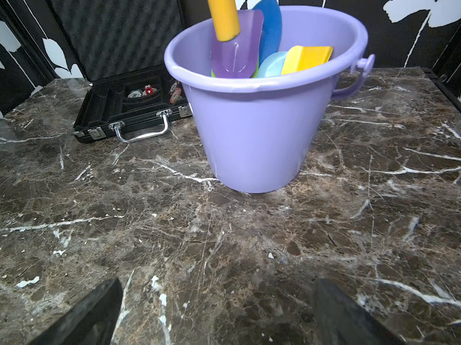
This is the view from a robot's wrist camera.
Input: Is the yellow scoop near 307,59 positioned to the left or right of the gripper in this frame?
Output: right
Input: Would the gripper still be short of the yellow scoop near 307,59 after advancing 21 inches in the direction it points? Answer yes or no.
Output: no
